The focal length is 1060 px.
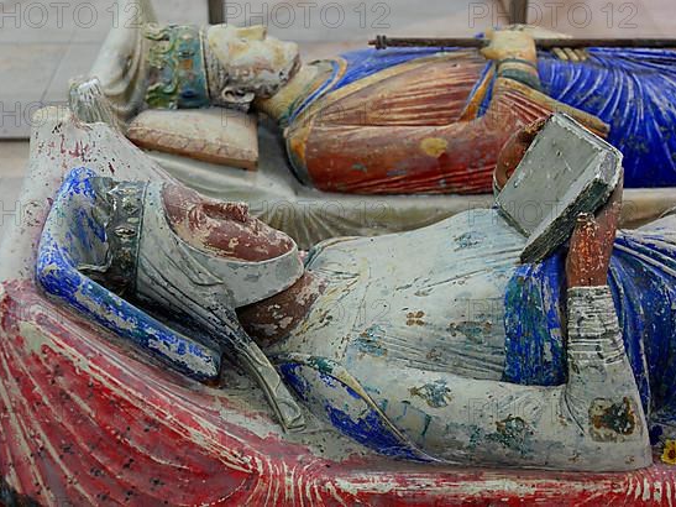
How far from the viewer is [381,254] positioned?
2.60 meters

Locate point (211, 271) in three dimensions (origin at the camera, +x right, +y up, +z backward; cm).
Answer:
(-28, -4, -233)

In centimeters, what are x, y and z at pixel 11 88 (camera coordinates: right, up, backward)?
(-170, 86, -551)

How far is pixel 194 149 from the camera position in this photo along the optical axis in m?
3.52

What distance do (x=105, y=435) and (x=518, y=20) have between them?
420 cm

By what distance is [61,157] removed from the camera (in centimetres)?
264

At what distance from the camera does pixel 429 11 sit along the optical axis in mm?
6353

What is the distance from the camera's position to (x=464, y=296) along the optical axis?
7.68 ft

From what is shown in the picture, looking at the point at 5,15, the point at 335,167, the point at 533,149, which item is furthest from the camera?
the point at 5,15

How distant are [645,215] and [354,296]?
1.54 meters

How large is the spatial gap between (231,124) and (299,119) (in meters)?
0.23

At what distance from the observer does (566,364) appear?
89.2 inches

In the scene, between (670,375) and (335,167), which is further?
(335,167)

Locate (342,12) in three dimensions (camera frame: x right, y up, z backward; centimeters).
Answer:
(3, 145, -638)

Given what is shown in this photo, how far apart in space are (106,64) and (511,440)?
6.67 ft

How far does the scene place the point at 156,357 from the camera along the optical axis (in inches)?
92.3

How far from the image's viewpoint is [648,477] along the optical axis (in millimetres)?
2255

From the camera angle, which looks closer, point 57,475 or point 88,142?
point 57,475

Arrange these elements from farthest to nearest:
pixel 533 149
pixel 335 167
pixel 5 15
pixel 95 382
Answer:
pixel 5 15 → pixel 335 167 → pixel 533 149 → pixel 95 382

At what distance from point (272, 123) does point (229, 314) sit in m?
1.60

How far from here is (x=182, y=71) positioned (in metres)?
3.62

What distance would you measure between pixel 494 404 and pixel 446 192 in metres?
1.49
